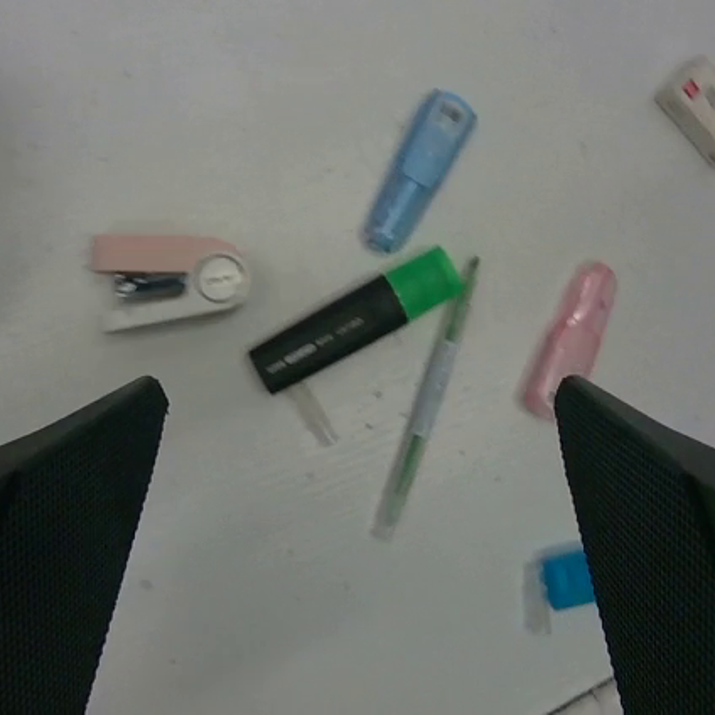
Query: Is the small eraser found to the left or right of the pastel blue marker at (417,171) in this wrist-cam image?
Result: Right
Query: Is the pastel blue marker at (417,171) narrower than 6 centimetres or not?
Result: Yes
Query: Down or up: in the picture, where is the pink marker at (569,338) compared with the pastel blue marker at (417,171)?
Result: Down
Query: is the small eraser left or right of the pink marker at (569,338) in this picture?
Result: Right
Query: Which direction in the image, down or up, should the small eraser be moved toward the pink marker at (569,338)?
Result: Down
